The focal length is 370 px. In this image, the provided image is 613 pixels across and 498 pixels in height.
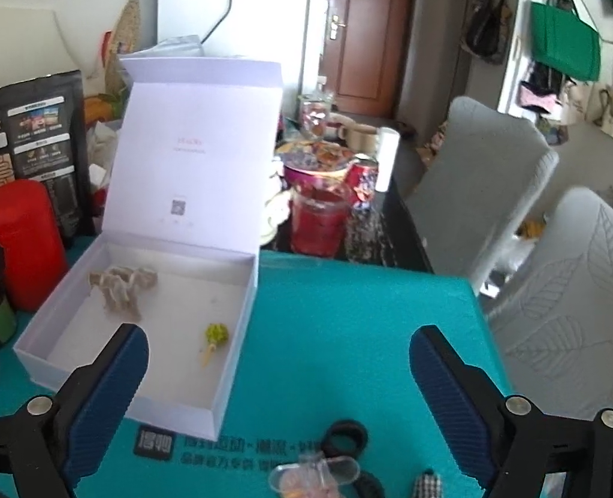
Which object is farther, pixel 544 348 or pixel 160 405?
pixel 544 348

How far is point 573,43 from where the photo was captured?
123.1 centimetres

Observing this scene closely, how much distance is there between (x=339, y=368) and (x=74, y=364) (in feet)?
0.97

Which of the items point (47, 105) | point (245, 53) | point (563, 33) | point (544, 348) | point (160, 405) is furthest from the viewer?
point (563, 33)

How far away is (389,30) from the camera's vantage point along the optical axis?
333.0 centimetres

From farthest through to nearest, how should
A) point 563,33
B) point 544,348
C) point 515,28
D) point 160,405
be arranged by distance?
point 515,28 → point 563,33 → point 544,348 → point 160,405

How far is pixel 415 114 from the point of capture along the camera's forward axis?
11.034 feet

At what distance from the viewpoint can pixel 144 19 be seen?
0.94 m

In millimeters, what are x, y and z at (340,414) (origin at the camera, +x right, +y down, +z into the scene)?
(36, 168, 349)

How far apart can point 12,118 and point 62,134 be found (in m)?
0.08

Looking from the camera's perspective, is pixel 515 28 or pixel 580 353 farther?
pixel 515 28

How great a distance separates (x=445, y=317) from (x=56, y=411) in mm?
462

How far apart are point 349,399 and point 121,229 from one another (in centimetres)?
35.4

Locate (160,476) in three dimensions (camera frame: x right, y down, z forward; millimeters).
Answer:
(-125, 207, 267)

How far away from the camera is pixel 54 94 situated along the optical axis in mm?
384

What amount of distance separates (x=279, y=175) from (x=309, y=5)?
0.70 metres

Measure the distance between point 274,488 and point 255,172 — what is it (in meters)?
0.35

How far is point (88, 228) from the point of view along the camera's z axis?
1.670 feet

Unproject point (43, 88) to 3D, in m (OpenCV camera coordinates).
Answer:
(-0.354, -0.213, 0.370)

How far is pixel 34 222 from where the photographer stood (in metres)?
0.34

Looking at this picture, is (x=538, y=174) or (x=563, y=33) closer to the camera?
(x=538, y=174)

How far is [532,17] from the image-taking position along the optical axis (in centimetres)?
129.7

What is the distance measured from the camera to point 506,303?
21.85 inches
